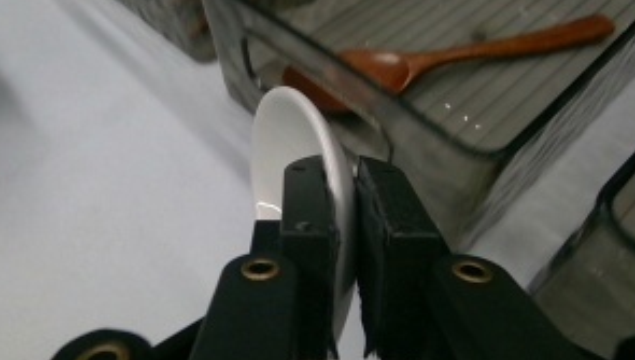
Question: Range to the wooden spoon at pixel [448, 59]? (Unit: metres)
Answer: 0.249 m.

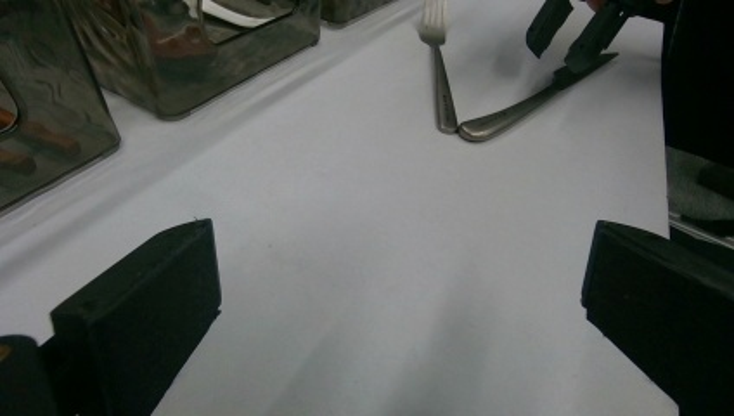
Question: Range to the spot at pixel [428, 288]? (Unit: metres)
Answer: 0.158 m.

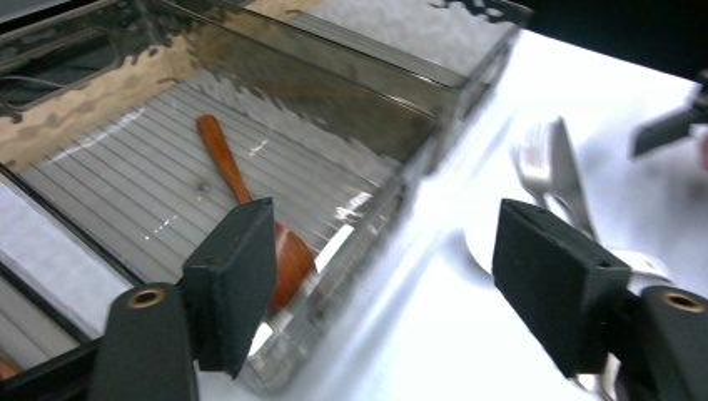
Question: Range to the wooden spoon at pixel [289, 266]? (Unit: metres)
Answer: 0.197 m.

